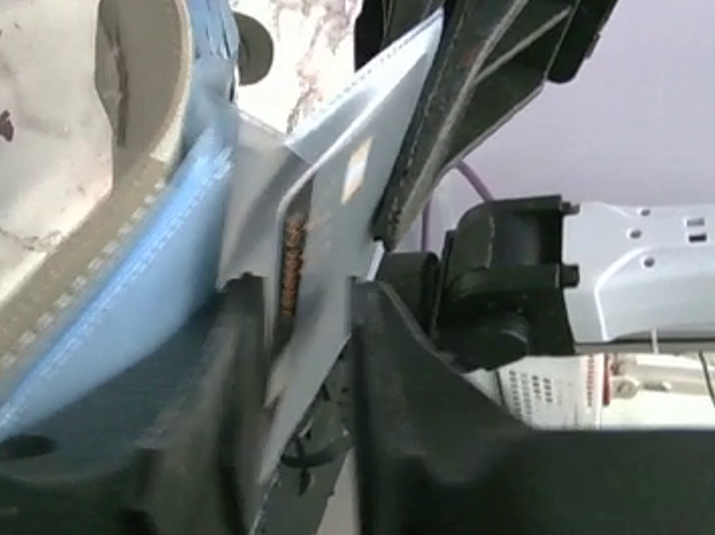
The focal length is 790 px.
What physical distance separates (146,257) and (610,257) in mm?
350

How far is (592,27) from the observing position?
0.20 metres

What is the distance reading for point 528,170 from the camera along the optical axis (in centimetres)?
75.2

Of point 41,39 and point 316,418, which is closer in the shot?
point 41,39

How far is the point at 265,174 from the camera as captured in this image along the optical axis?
4.35 inches

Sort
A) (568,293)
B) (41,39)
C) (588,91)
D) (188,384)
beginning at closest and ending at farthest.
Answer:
(188,384), (41,39), (568,293), (588,91)

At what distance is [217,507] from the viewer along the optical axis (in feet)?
0.36

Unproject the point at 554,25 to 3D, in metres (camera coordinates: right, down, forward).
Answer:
(0.049, -0.061, 0.195)

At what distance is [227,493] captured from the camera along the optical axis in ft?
0.38

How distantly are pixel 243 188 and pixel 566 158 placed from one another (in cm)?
66.4

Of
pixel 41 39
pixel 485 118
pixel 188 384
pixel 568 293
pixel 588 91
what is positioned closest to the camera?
pixel 188 384

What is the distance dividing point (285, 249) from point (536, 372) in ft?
2.74

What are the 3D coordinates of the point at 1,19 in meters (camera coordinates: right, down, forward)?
(-0.116, -0.081, 0.249)

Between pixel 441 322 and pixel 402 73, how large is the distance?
0.31 meters

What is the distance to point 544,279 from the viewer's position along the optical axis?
0.41 meters

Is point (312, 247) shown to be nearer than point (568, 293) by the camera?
Yes

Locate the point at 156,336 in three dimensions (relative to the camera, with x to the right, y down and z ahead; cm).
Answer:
(-2.7, 0.9, 10.6)

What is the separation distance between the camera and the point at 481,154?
29.65 inches

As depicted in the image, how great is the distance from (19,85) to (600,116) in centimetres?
55.8

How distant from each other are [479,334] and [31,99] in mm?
252

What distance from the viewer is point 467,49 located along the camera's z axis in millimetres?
155

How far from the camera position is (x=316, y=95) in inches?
19.44
